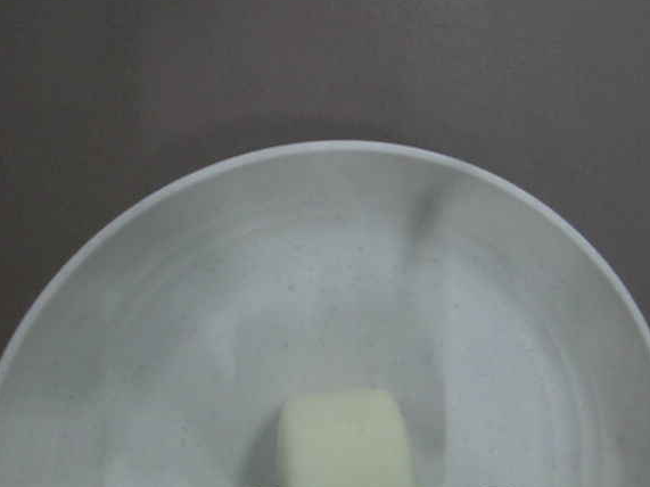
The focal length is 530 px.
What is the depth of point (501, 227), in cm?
17.1
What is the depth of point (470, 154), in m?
0.187
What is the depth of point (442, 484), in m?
0.180
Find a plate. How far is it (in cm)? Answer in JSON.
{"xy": [288, 271], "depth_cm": 17.5}
